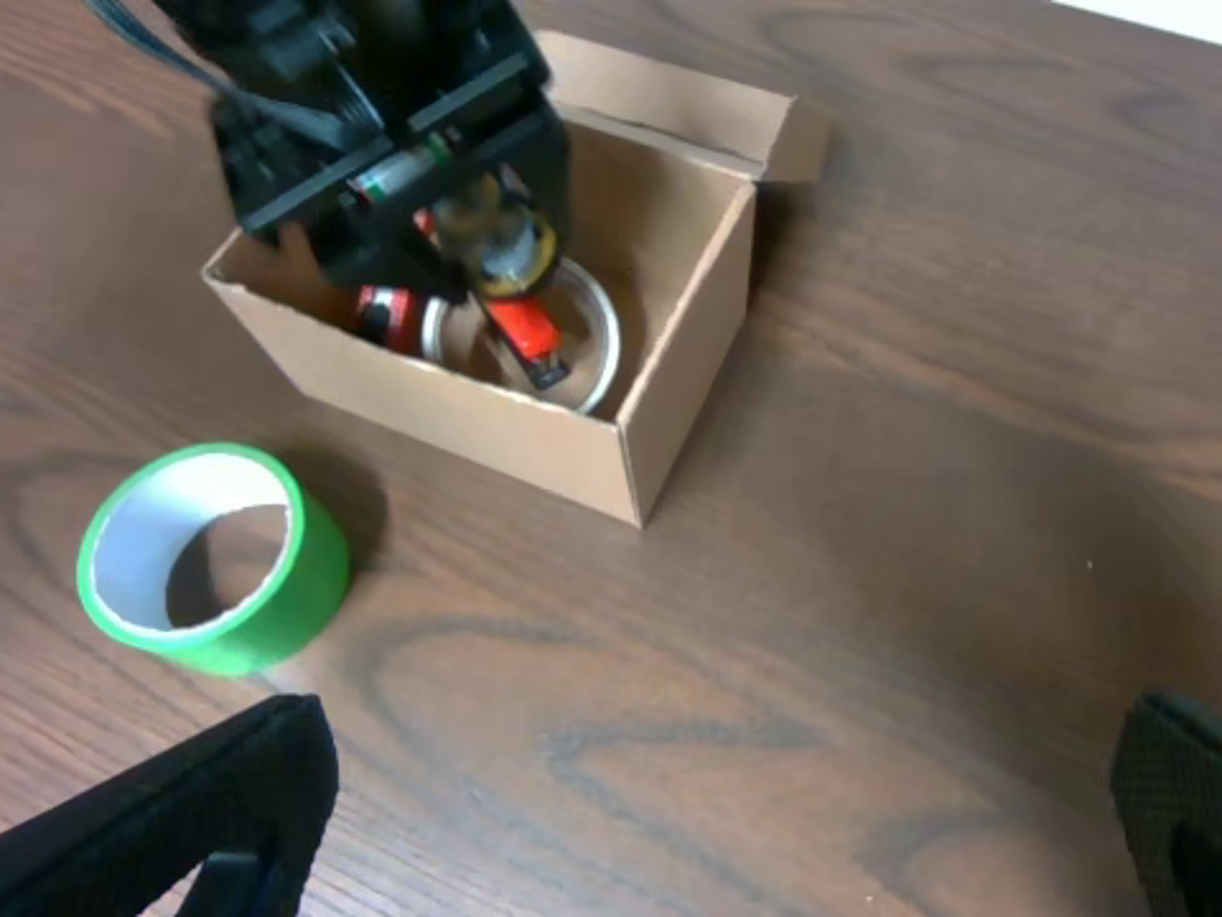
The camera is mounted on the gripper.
Please work out how wide the green roll is.

Approx. 100 mm.

